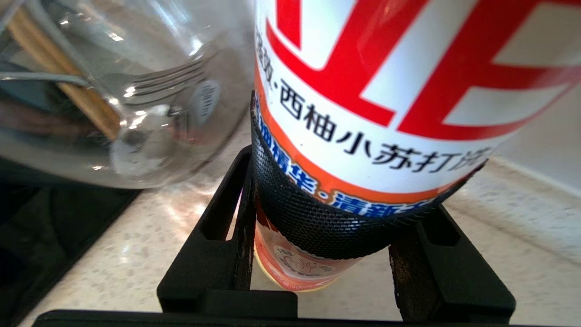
Operator: Could you tell me how far apart the spot at 554,125 and the spot at 452,292 really are?
Robot: 17.9 cm.
Operator: Is the spot at 420,260 farther from the camera than the spot at 554,125, or is it the other way around?
Robot: The spot at 554,125.
Operator: Which of the spot at 41,297 or the spot at 452,292 is the shorter distance from the camera?
Robot: The spot at 452,292.
Operator: Along the viewing direction, how far away is the spot at 499,216?
Robot: 21.7 cm.
Operator: I'm wondering how far the spot at 161,222 is from the spot at 523,192.
Robot: 26.4 cm.
Operator: From the camera, how far is the spot at 161,222?
Robot: 18.5 cm.
Operator: How far does the spot at 523,192 lie from the point of view of this shot?
Robot: 22.5 cm.
